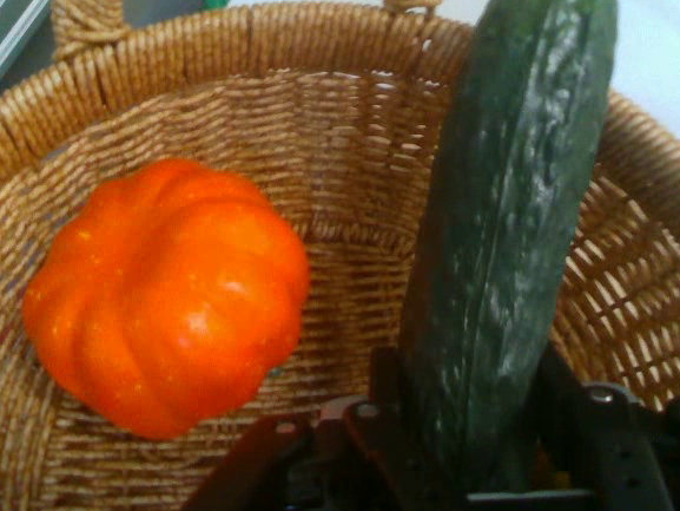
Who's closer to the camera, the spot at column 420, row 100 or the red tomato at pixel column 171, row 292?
red tomato at pixel column 171, row 292

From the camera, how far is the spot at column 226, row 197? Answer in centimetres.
19.4

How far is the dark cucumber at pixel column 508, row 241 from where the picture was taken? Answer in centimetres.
14.4

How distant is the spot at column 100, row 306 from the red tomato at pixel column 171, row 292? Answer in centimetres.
2.0

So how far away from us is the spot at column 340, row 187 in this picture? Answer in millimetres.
252

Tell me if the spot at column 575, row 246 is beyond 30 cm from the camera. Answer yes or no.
No

